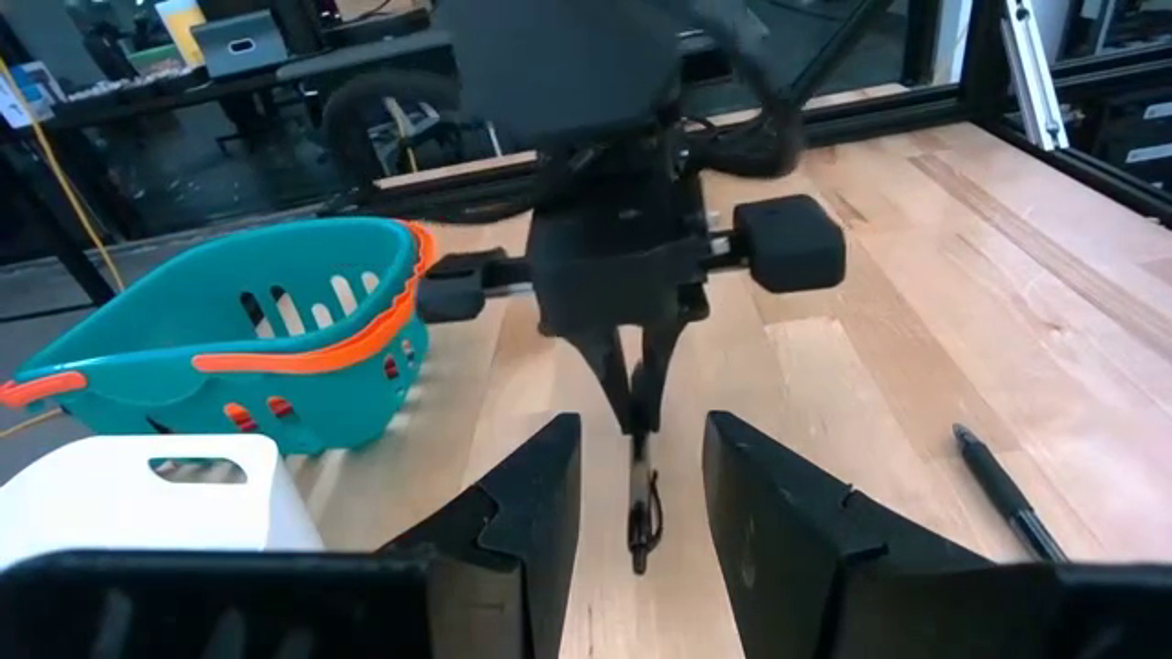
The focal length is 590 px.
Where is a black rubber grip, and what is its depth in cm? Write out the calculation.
Pixel: (998, 486)
Opposite edges: (968, 443), (1017, 512)
Size in the image = √((1017 − 968)² + (512 − 443)²) = 85 px
Real size ≈ 3.7 cm
Distance = focal length × real size / size in the image = 590 × 3.7 / 85 = 25.7 cm
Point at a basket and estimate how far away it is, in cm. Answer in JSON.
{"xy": [323, 337], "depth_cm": 30.4}
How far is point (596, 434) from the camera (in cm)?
34.4
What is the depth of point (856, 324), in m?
0.380
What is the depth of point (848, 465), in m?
0.293
